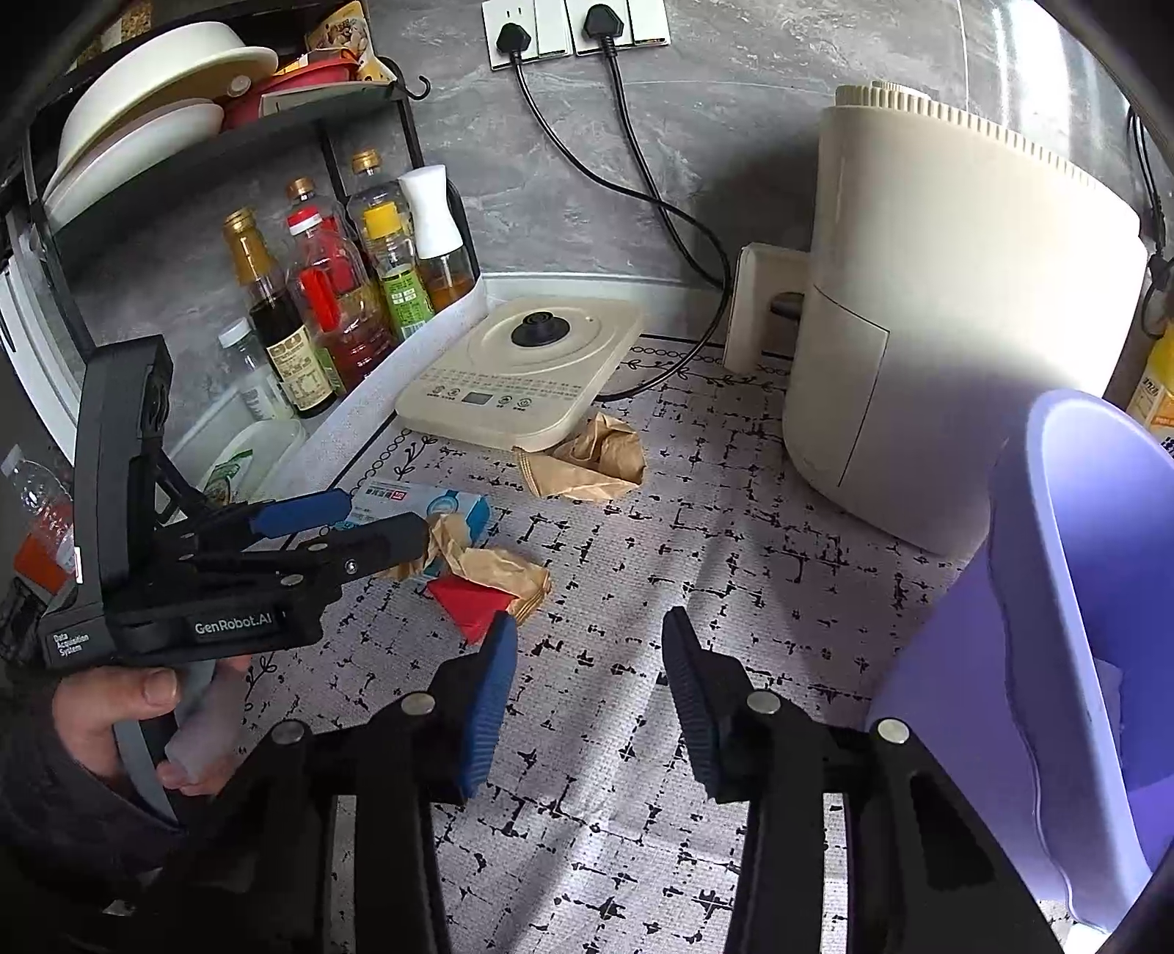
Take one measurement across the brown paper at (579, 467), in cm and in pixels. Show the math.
Actual size ≈ 7.6 cm
Opposite edges: (530, 490), (639, 440)
Size in pixels = √((639 - 530)² + (490 - 440)²) = 120 px
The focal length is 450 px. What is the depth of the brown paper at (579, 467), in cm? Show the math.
Depth = focal length · actual size / size in pixels = 450 · 7.6 / 120 = 28.5 cm
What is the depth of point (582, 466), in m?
0.291
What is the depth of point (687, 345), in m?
0.421
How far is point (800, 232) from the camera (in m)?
0.320
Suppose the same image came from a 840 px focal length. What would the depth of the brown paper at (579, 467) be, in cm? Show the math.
Depth = focal length · actual size / size in pixels = 840 · 7.6 / 120 = 53.2 cm
